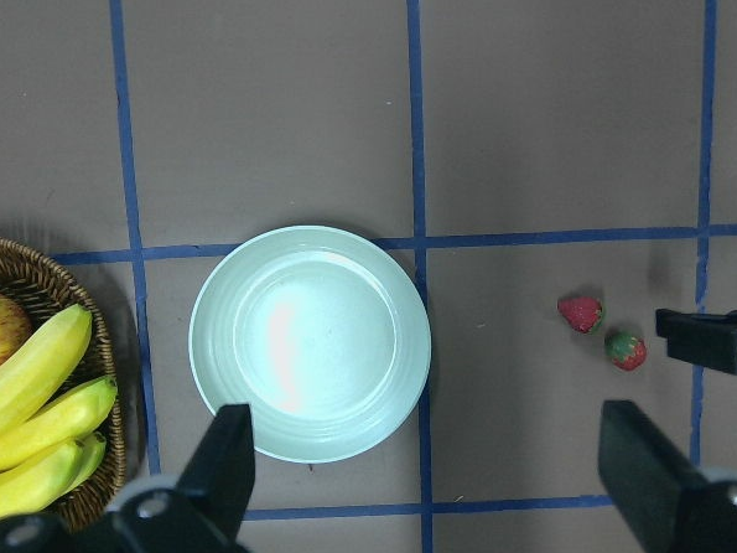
Tell me whether the surface at (154, 93) is closer to the camera than the surface at (186, 520).
(1) No (2) Yes
1
How far into the scene is the surface at (582, 284), counting from the camera?
(1) 8.8 inches (2) 19.3 inches
2
The surface at (465, 320) is how far from the camera?
(1) 41.9 inches (2) 19.5 inches
2
I need to know: is the surface at (71, 402) over 20 inches from the camera?
(1) No (2) Yes
1
